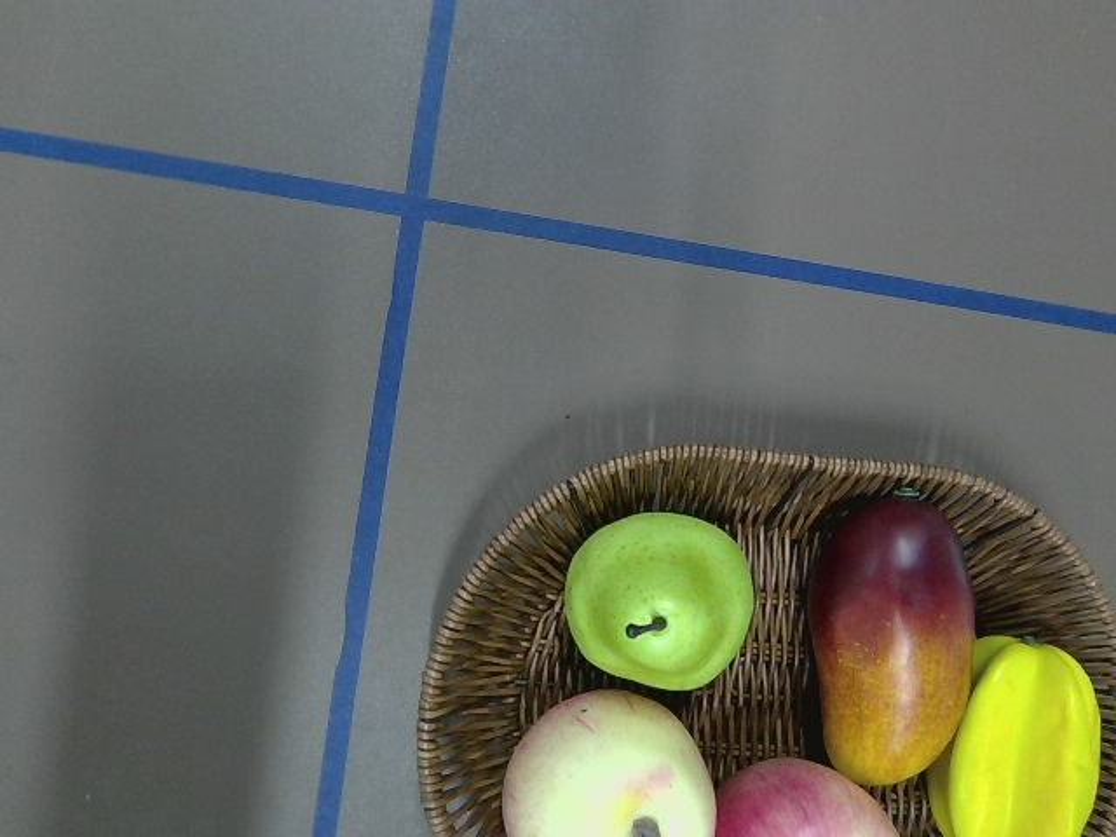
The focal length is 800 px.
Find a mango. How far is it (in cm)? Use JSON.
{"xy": [890, 637], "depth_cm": 32.3}
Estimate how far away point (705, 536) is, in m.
0.32
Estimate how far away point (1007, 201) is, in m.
0.40
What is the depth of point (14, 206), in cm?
33.5
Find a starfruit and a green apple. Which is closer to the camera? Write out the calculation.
Starfruit: pixel (1024, 738), depth ≈ 32.8 cm
Green apple: pixel (661, 598), depth ≈ 28.5 cm
Comparison: 28.5 < 32.8
Answer: green apple
